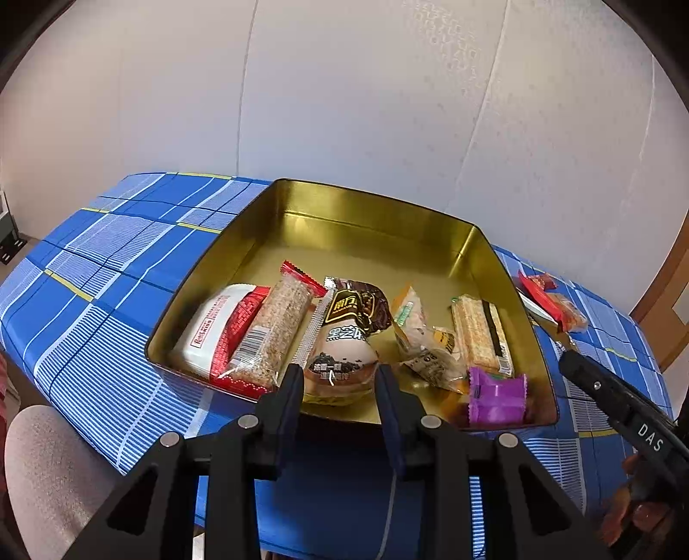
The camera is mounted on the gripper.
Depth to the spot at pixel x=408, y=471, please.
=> About 0.065 metres
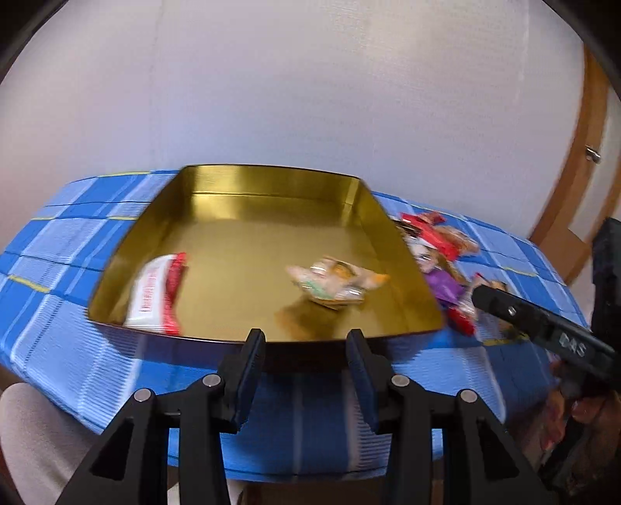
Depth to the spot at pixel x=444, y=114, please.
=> About 0.357 metres
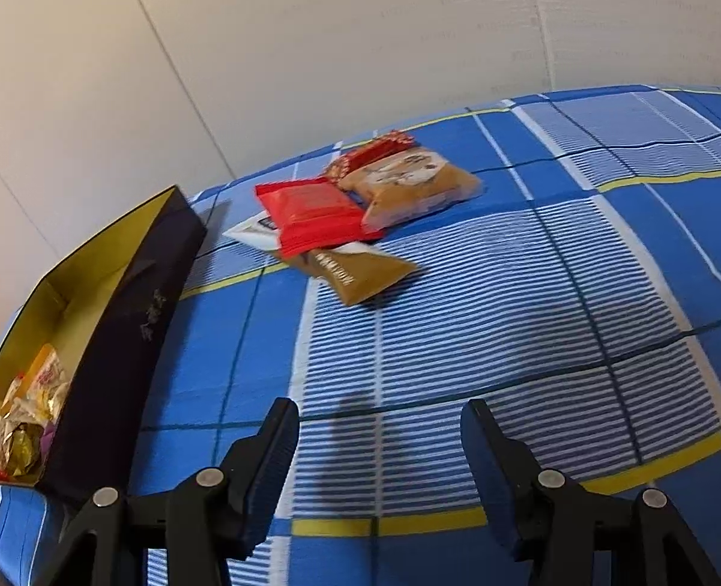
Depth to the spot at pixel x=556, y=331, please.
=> About 0.134 metres
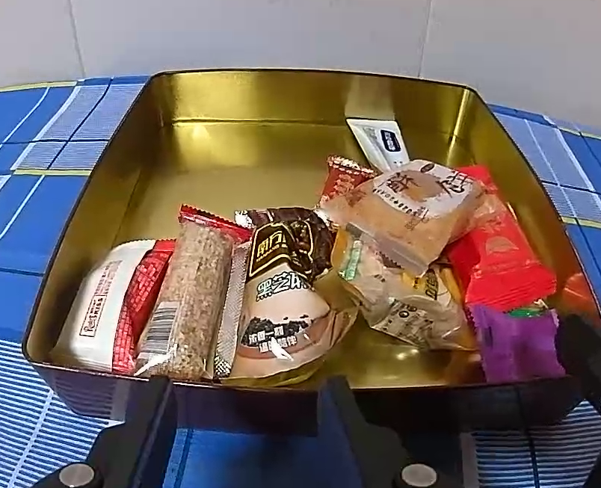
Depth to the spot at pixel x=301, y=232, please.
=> About 0.252 metres
